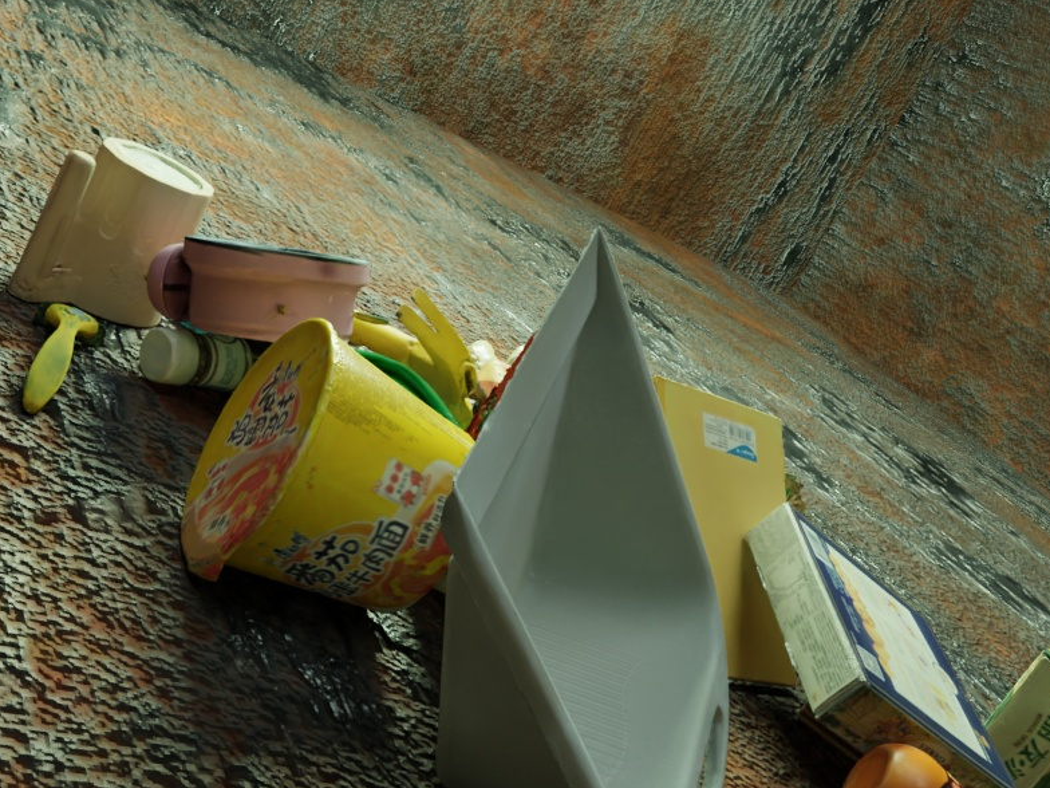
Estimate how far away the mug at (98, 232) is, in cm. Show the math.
Opposite edges: (147, 146), (77, 306)
True span parallel to the image plane ≈ 11.8 cm
Apparent span = √((147 - 77)² + (306 - 146)²) = 175 px
Focal length ≈ 1230 px
Depth = focal length × true span / apparent span = 1230 × 11.8 / 175 = 82.9 cm
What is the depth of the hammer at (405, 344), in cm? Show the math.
Opposite edges: (185, 258), (476, 368)
True span parallel to the image plane ≈ 24.5 cm
Apparent span = √((476 - 185)² + (368 - 258)²) = 311 px
Depth = focal length × true span / apparent span = 1230 × 24.5 / 311 = 96.9 cm
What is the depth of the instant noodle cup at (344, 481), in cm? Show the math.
Opposite edges: (329, 322), (277, 581)
True span parallel to the image plane ≈ 13.9 cm
Apparent span = √((329 - 277)² + (581 - 322)²) = 264 px
Depth = focal length × true span / apparent span = 1230 × 13.9 / 264 = 64.8 cm
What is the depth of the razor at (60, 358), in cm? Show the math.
Opposite edges: (97, 321), (24, 410)
True span parallel to the image plane ≈ 6.8 cm
Apparent span = √((97 - 24)² + (410 - 321)²) = 115 px
Depth = focal length × true span / apparent span = 1230 × 6.8 / 115 = 72.7 cm
